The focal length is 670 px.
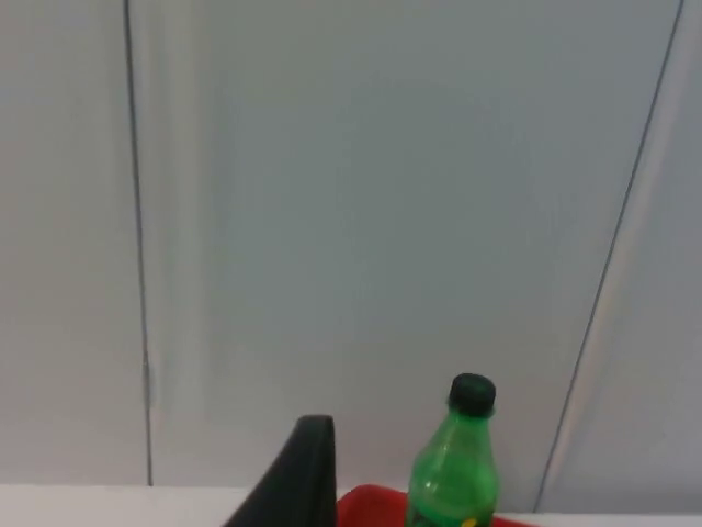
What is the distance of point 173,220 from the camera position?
53.1 centimetres

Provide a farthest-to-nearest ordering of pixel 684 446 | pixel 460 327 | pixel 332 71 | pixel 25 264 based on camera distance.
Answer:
pixel 684 446 > pixel 460 327 > pixel 25 264 > pixel 332 71

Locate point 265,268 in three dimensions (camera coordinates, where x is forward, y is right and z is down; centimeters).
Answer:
(55.5, -7.4, -0.6)

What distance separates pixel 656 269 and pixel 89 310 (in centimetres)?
48.1

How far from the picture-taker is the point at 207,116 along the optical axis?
0.497 meters

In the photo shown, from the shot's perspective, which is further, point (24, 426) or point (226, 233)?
point (24, 426)

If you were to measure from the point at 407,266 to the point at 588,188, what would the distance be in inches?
6.21

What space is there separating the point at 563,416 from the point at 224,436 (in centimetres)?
32.3

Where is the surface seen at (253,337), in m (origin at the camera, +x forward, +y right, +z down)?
(0.584, -0.088, 0.054)

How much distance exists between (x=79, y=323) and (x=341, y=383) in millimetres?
230

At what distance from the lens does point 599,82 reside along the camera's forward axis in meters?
0.504

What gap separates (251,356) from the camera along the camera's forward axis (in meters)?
0.592

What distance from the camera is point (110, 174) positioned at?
511 millimetres

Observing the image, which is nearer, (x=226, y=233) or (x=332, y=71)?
(x=332, y=71)

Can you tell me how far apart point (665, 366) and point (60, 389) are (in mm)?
548

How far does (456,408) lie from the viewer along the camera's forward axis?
1.432ft

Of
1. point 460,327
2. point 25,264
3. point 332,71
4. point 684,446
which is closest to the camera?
point 332,71

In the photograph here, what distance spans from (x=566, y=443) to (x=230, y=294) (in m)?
0.361

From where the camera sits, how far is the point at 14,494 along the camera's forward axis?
0.623 m

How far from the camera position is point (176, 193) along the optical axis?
52.2cm

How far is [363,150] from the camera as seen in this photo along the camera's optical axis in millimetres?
516

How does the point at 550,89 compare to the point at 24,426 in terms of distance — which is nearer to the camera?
the point at 550,89

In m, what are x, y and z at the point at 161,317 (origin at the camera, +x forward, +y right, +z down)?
(0.569, -0.163, 0.036)
